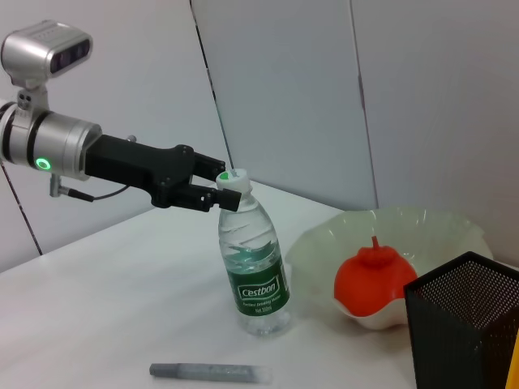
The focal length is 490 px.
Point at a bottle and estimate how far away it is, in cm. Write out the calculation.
Location: (253, 271)
Edge pixels: (232, 170), (269, 331)
Span in the image = √((269 − 232)² + (331 − 170)²) = 165 px
Real span ≈ 16.8 cm
Distance from the camera = focal length × real span / span in the image = 490 × 16.8 / 165 = 49.9 cm
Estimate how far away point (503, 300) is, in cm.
38.5
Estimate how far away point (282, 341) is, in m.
0.52
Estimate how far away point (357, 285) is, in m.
0.49
